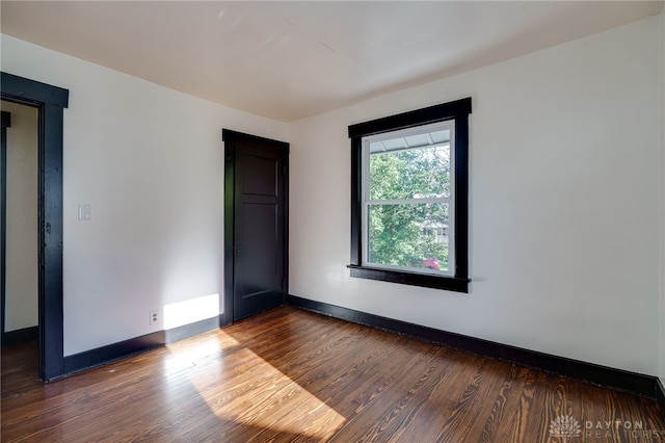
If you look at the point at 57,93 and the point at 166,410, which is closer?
the point at 166,410

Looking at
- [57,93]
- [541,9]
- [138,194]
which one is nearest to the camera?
[541,9]

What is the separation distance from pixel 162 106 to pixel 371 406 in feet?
10.6

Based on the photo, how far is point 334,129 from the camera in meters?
3.84

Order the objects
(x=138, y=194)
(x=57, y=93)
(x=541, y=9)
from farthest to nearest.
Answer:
1. (x=138, y=194)
2. (x=57, y=93)
3. (x=541, y=9)

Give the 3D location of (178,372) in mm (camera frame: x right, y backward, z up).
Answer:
(-1261, -2500, -1236)

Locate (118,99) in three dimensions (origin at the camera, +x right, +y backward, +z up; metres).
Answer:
(-1.92, -2.74, 1.10)

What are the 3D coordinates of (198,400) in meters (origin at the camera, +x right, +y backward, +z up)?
(-0.92, -2.11, -1.24)

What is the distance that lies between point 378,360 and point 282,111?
10.00 feet

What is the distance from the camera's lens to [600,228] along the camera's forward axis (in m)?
2.24

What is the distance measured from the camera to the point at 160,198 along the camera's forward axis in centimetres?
304

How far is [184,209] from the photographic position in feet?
10.6

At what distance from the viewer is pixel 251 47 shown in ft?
7.78

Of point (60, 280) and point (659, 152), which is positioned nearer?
point (659, 152)

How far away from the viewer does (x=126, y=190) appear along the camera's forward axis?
279 centimetres

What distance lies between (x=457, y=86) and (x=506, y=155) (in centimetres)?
81

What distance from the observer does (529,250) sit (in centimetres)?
253

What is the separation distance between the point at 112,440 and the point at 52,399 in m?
0.79

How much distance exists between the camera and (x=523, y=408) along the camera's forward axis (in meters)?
2.01

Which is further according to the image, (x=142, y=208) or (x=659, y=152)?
(x=142, y=208)

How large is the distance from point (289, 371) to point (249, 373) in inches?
12.5

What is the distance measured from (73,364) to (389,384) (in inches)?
100

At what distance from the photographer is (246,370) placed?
2.53m
